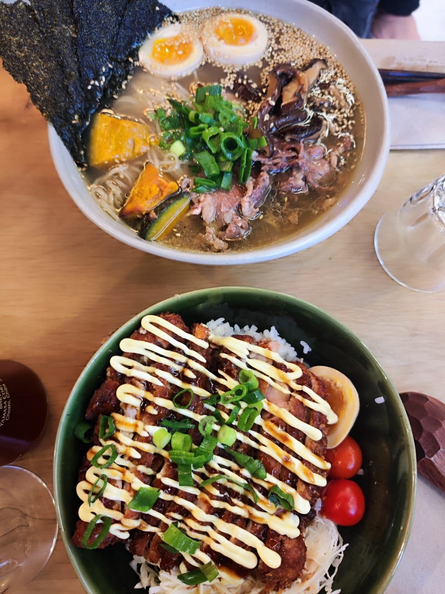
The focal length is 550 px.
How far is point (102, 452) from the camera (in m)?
0.274
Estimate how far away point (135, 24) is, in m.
0.386
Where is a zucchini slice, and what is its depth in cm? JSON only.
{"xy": [167, 219], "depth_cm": 35.5}
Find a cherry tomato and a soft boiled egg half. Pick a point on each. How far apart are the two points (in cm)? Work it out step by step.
Cherry tomato: pixel (343, 502), depth: about 29.3 cm
Soft boiled egg half: pixel (234, 38), depth: about 40.2 cm
Offset in the image plane: about 30.1 cm
Depth offset = 40.2 - 29.3 = 10.9 cm
Distance = sqrt(offset in the image plane^2 + depth offset^2) = sqrt(30.1^2 + 10.9^2) = 32.0 cm
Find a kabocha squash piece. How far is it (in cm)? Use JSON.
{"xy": [115, 140], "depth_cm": 37.5}
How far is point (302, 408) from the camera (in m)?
0.289
